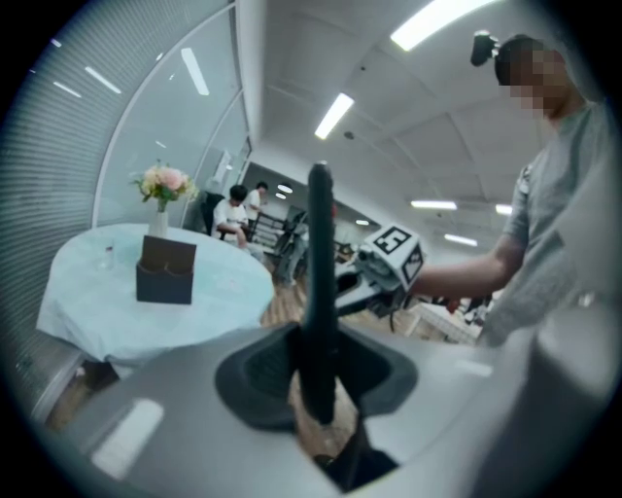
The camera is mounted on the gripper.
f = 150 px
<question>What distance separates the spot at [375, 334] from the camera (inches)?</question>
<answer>3.2</answer>
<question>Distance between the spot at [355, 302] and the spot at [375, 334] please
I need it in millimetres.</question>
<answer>119</answer>
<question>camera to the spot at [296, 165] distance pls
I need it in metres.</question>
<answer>3.395</answer>
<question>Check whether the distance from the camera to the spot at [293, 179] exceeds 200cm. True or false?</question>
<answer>true</answer>
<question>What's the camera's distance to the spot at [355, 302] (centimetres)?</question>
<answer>19.8</answer>
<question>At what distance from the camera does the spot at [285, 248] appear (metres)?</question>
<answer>2.670</answer>
